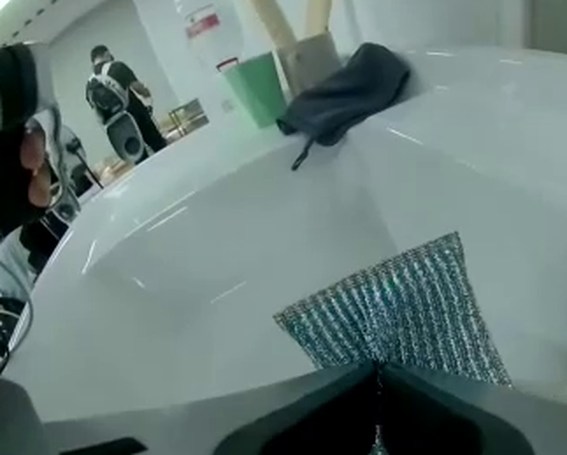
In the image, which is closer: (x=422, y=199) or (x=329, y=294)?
(x=329, y=294)

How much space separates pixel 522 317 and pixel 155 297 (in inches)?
13.77

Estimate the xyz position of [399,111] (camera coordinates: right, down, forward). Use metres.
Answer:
(0.096, -0.106, 0.210)

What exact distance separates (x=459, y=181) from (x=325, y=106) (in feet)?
0.648

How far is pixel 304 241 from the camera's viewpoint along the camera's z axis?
0.996 ft

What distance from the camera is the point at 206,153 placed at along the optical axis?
1.240ft

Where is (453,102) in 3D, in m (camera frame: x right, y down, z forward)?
(0.134, -0.110, 0.180)

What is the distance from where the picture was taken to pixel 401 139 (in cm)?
18.1

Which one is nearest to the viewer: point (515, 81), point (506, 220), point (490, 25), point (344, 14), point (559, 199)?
point (559, 199)

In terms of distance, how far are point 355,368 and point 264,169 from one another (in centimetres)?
24.2

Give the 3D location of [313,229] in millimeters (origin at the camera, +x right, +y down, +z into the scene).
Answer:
(33, 2, 303)

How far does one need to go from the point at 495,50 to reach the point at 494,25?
14.6cm

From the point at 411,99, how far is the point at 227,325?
29.8cm

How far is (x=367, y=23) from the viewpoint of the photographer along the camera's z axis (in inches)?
12.60

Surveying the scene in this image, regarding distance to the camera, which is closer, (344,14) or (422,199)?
(422,199)

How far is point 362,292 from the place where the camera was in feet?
0.377

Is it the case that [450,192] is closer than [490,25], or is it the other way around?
[450,192]

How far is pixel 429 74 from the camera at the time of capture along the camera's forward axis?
0.217m

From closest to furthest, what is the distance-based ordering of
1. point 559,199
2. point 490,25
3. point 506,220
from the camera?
point 559,199 < point 506,220 < point 490,25

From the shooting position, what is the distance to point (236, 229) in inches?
12.14

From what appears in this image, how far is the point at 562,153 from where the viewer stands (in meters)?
0.087

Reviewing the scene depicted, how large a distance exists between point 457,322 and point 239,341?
0.224 metres

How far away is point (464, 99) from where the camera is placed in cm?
17.5
